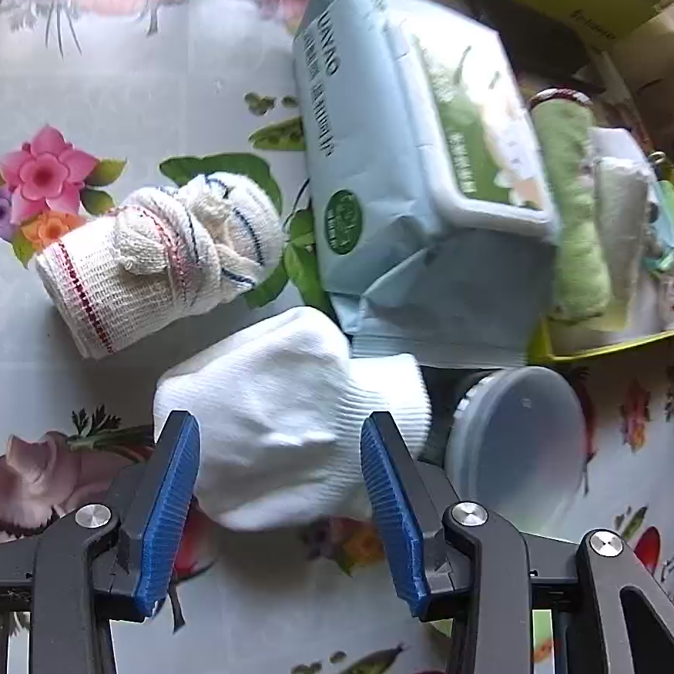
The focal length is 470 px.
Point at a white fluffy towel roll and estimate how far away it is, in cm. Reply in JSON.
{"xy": [173, 251], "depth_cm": 13.5}
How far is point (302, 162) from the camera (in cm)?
20.5
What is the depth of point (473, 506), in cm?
7.7
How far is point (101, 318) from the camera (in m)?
0.128
